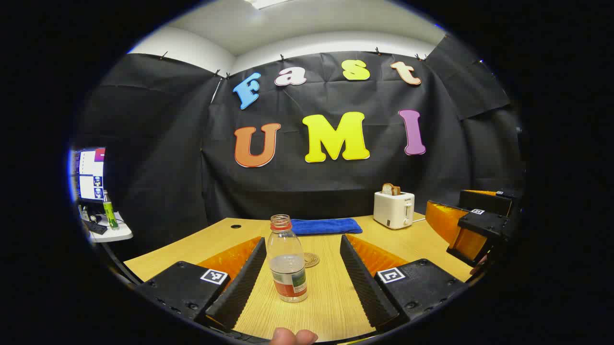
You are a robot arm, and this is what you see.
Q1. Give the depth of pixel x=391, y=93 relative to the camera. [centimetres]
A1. 68.1 centimetres

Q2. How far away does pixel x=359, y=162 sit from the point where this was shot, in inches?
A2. 28.0 inches

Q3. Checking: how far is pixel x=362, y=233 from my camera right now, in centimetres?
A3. 50.9 centimetres

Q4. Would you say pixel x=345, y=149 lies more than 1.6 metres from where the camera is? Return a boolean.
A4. false

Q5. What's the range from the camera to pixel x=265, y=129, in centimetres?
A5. 79.7 centimetres

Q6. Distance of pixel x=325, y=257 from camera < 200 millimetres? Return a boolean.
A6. false

